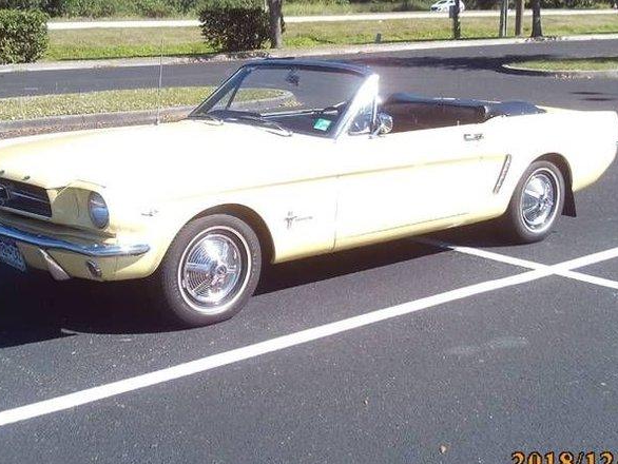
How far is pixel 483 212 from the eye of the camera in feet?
21.0

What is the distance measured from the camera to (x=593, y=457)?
371 centimetres

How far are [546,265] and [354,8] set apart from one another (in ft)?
190

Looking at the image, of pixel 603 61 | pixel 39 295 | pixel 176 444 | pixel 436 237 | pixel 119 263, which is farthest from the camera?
pixel 603 61

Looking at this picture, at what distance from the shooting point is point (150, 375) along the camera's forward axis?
4.42 metres

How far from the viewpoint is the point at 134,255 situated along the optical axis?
4.55m

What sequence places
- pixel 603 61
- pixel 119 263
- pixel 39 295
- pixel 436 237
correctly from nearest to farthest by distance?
pixel 119 263 < pixel 39 295 < pixel 436 237 < pixel 603 61

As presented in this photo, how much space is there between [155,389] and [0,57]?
2530cm

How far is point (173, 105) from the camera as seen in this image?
1507 cm

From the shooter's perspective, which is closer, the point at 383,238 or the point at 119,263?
the point at 119,263

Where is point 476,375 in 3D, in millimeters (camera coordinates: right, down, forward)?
(816, 703, 4497)

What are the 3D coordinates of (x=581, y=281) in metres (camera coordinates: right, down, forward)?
(1.79, 0.32, 6.05)

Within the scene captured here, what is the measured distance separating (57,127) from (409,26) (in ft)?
116

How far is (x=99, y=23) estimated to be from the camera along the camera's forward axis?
43.1 m

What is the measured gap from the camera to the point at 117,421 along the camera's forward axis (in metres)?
3.94

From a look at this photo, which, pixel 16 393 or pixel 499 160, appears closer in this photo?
pixel 16 393

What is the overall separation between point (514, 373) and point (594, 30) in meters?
45.1

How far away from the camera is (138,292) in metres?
5.62

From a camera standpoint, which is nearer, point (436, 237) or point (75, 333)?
point (75, 333)

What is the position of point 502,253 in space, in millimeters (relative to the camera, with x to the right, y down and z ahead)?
(1413, 158, 6724)

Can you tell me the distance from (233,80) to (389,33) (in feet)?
125

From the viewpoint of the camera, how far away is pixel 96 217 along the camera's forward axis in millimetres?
4515

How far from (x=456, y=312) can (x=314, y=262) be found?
1369 mm
